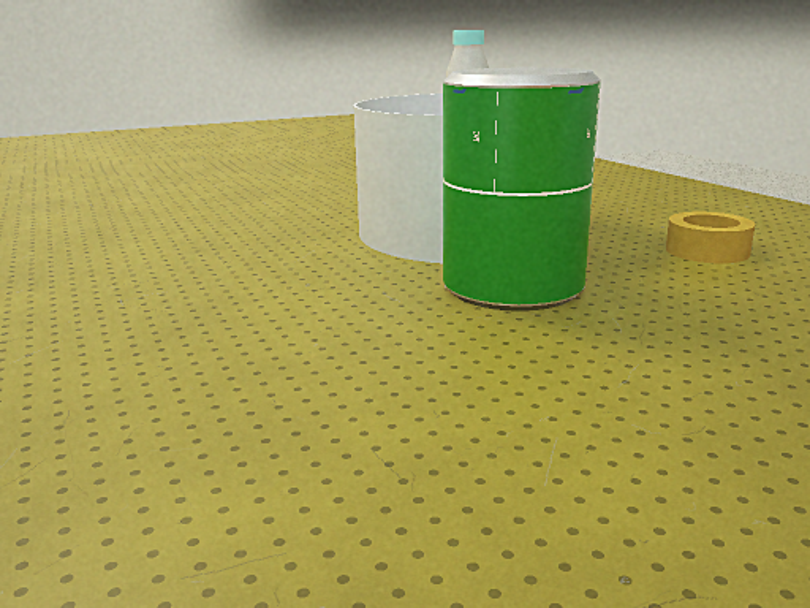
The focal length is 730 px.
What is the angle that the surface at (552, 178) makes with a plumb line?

0 deg

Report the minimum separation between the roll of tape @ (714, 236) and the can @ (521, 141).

8 cm

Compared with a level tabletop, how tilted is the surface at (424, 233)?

90 deg

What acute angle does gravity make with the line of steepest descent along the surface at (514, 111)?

0 deg

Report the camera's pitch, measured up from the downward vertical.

69 deg

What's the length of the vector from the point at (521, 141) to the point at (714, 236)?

16 cm

